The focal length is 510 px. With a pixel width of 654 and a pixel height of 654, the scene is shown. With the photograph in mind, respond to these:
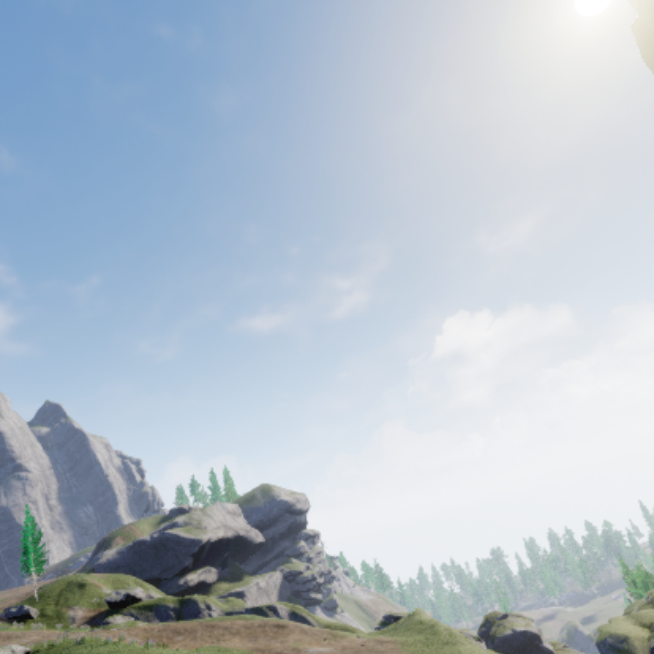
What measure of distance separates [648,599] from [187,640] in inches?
1450

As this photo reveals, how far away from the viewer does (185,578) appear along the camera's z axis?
64.0 metres

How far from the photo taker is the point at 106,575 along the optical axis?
58.3m

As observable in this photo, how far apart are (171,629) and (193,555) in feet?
99.1

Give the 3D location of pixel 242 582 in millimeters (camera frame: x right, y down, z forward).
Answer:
(-13691, 39836, 74928)

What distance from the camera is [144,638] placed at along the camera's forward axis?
36009 millimetres

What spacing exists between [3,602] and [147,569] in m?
17.2

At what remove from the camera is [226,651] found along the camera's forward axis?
31.0 meters

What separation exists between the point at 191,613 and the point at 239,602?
16.5m

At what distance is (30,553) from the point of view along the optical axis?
52.1 metres

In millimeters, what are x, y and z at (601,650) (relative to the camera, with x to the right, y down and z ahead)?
(17523, 21245, 33607)

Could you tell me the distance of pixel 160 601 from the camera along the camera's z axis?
4823 cm

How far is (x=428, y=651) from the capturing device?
28.5 metres

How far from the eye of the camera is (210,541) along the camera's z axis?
70198 mm

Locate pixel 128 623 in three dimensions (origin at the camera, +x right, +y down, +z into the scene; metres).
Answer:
(-16.92, 25.00, 39.38)

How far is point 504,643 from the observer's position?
47.3 metres

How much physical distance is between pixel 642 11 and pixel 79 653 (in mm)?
37718
